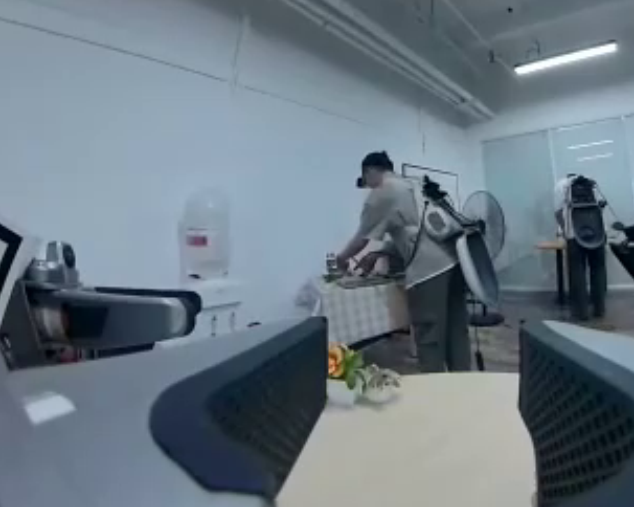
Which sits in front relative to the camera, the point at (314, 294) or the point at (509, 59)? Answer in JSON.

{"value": "point at (314, 294)"}

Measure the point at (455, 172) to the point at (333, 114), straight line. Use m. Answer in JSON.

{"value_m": 2.15}

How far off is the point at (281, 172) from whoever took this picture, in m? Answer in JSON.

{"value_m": 2.33}

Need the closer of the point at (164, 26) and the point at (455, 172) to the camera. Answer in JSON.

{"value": "point at (164, 26)"}

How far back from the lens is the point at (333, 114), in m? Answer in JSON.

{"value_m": 2.60}

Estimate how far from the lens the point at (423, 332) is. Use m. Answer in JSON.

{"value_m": 1.68}

